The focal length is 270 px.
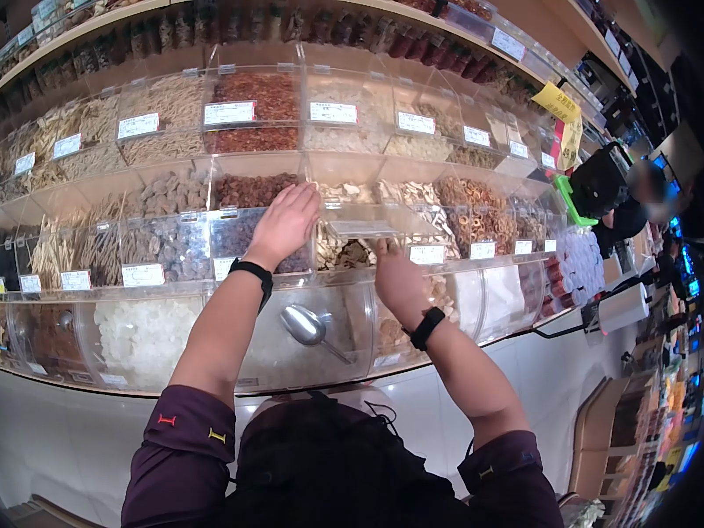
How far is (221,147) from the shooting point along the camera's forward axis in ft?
1.524

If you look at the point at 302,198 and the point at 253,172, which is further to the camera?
the point at 253,172

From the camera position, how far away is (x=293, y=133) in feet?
1.592

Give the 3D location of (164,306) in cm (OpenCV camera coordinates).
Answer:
(-50.5, 12.1, 60.3)

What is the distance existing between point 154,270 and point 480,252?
727 mm

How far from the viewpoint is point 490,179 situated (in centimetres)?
82.4

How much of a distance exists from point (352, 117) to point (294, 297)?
546 mm

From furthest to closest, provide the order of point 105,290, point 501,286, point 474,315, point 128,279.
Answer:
point 501,286
point 474,315
point 105,290
point 128,279

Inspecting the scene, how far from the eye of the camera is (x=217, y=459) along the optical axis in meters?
0.182

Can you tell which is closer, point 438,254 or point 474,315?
point 438,254

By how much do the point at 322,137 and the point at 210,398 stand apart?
1.642 feet

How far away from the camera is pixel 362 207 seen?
0.630 m

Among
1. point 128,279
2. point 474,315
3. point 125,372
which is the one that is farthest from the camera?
point 474,315

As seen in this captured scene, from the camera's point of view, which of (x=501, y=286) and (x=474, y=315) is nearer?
(x=474, y=315)

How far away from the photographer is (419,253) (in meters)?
0.570

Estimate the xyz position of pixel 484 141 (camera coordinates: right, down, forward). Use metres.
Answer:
(0.347, -0.308, 0.586)

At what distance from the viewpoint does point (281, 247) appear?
429 millimetres

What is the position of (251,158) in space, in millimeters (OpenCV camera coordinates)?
(-212, -226, 521)

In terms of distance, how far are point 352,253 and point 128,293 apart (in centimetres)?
51.7

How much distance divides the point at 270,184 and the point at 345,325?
498 mm

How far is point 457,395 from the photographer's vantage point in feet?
1.126

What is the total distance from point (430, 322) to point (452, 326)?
0.034 m

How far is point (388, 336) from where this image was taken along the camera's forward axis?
0.833m
